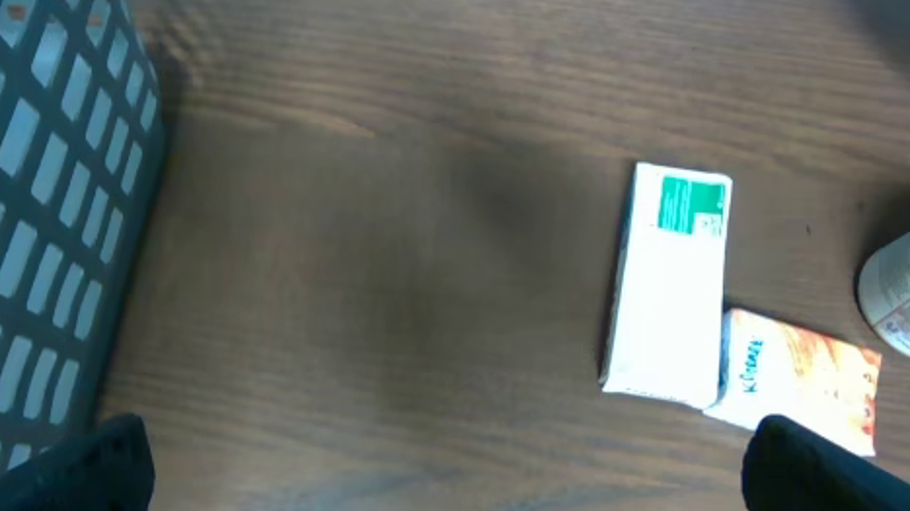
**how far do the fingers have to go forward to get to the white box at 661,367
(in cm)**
16.9 centimetres forward.

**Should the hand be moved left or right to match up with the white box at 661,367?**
right

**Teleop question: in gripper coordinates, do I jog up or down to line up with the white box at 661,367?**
Down.

